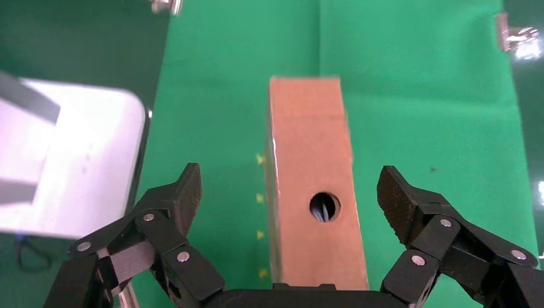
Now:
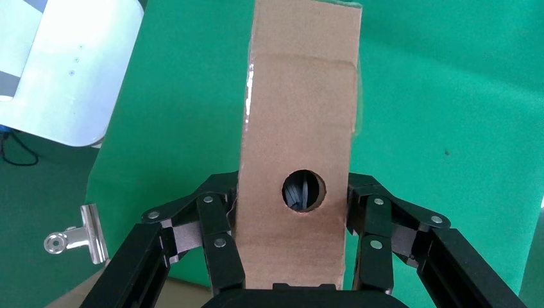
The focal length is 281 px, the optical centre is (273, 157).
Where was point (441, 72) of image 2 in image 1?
[408, 105]
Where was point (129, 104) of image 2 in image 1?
[150, 184]
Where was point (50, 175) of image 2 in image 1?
hidden
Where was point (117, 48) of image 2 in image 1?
[123, 141]
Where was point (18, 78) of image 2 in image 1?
[36, 185]
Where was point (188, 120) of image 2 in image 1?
[204, 188]
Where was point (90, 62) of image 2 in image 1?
[100, 158]
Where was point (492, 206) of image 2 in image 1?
[488, 208]
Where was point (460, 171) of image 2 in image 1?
[450, 183]
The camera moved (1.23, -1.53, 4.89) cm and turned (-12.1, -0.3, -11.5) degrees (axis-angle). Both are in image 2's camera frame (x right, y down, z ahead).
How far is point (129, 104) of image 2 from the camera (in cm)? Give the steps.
Same point in image 1: (150, 184)
Lens distortion: small
Without the rotation = (150, 184) rotated by (12.1, 0.3, 11.5) degrees = (153, 100)
Parallax in x = 153 - 129 = 24 px
Pixels from centre = 153 - 273 = -120 px
Depth = (focal length · move right - pixels from centre · move ahead) / parallax = (281 · 1.23 - (-120) · 4.89) / 24 = (345.63 - (-586.8)) / 24 = 932.43 / 24 = 38.9 cm
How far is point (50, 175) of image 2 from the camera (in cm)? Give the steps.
Same point in image 1: hidden, so can't triangulate
Depth ≈ 111.8 cm
